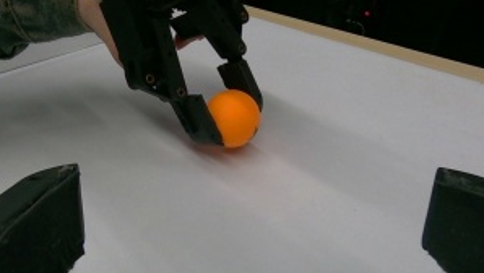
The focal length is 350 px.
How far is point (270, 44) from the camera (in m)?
0.431
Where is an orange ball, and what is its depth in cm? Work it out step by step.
Position in the image: (233, 106)
Opposite edges: (226, 89), (247, 142)
Apparent size = √((247 - 226)² + (142 - 89)²) = 57 px
Physical size ≈ 3.9 cm
Distance = focal length × physical size / apparent size = 350 × 3.9 / 57 = 23.9 cm
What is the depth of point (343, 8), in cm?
157.1
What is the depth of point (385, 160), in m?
0.256
